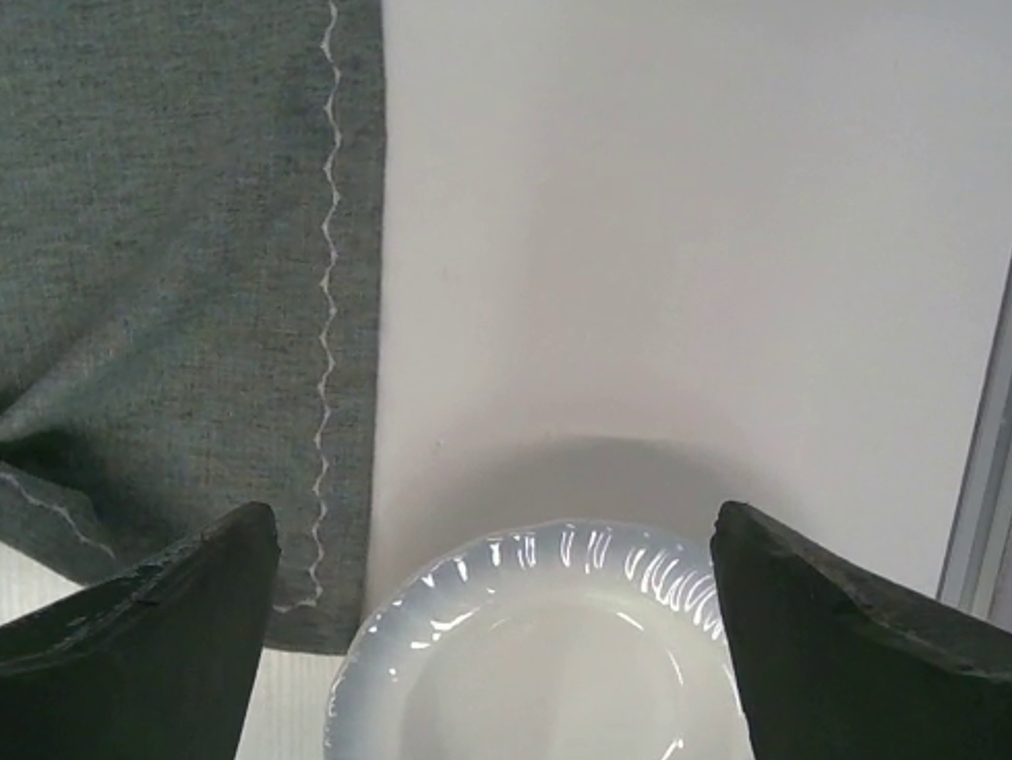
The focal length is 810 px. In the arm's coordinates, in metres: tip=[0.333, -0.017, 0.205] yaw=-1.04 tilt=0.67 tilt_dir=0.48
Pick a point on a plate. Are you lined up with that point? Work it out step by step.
Plate: pixel (534, 744)
Spot straight below the gripper: (477, 359)
Error right in the picture: about 0.026 m
Error up in the picture: about -0.177 m
Picture right, in the arm's axes = (cos(yaw), sin(yaw)) = (cos(-1.04), sin(-1.04)) = (0.506, -0.862)
Picture up, in the arm's axes = (-sin(yaw), cos(yaw)) = (0.862, 0.506)
Move = error right * picture right + error up * picture up = 0.026 * (0.506, -0.862) + (-0.177) * (0.862, 0.506) = (-0.139, -0.112) m
New position = tip + move = (0.333, -0.017) + (-0.139, -0.112) = (0.194, -0.129) m
Distance to move = sqrt((-0.139)^2 + (-0.112)^2) = 0.179 m
Lined up (within 0.02 m)? 0.179 >= 0.02, so no
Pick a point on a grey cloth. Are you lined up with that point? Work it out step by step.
Grey cloth: pixel (112, 135)
Spot straight below the gripper: (477, 359)
Error right in the picture: about -0.142 m
Error up in the picture: about 0.089 m
Picture right, in the arm's axes = (cos(yaw), sin(yaw)) = (cos(-1.04), sin(-1.04)) = (0.506, -0.862)
Picture up, in the arm's axes = (-sin(yaw), cos(yaw)) = (0.862, 0.506)
Move = error right * picture right + error up * picture up = -0.142 * (0.506, -0.862) + 0.089 * (0.862, 0.506) = (0.005, 0.167) m
New position = tip + move = (0.333, -0.017) + (0.005, 0.167) = (0.338, 0.150) m
Distance to move = sqrt(0.005^2 + 0.167^2) = 0.167 m
Lined up (within 0.02 m)? 0.167 >= 0.02, so no
